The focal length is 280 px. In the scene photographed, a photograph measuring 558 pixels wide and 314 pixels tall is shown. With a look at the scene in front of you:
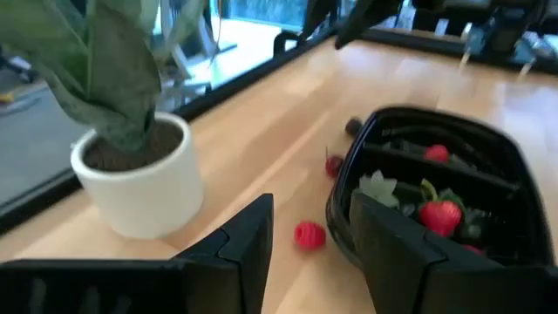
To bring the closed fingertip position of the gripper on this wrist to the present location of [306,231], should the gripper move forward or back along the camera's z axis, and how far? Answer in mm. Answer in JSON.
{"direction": "forward", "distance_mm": 127}

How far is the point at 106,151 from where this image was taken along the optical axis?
227 mm

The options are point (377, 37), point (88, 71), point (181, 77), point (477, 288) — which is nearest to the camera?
point (477, 288)

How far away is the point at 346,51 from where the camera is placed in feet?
2.07

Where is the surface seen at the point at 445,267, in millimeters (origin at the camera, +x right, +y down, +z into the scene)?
(33, 22, 56)

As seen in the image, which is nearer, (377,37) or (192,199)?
(192,199)

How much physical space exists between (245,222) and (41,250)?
250 mm

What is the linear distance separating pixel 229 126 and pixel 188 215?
158mm

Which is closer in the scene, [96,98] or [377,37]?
[96,98]

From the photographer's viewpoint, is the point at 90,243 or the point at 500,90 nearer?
the point at 90,243

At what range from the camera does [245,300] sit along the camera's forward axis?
6.9 centimetres

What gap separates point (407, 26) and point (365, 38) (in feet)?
1.04

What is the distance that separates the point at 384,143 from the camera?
33.3 centimetres

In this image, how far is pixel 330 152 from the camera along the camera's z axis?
0.34m

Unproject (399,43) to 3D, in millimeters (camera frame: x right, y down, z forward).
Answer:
(274, -271, 651)

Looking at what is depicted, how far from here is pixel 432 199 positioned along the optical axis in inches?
10.32

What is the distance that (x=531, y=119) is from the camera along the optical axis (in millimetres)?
413

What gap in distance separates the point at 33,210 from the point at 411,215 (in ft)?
1.13

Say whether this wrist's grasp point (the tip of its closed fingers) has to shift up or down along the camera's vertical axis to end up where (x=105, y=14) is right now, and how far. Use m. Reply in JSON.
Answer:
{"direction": "up", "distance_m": 0.087}

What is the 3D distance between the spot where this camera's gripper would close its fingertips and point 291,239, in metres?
0.14

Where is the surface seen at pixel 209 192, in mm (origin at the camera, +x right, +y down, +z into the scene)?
(-73, 33, 288)

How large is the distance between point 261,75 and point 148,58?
0.35 metres

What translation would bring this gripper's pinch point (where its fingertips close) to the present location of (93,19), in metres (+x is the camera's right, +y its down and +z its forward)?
(-0.099, -0.085, 0.022)

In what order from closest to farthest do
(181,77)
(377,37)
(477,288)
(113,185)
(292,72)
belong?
(477,288) → (113,185) → (292,72) → (377,37) → (181,77)

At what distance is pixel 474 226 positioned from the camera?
247 millimetres

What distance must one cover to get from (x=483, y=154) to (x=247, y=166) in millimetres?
257

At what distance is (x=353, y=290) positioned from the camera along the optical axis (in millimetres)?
212
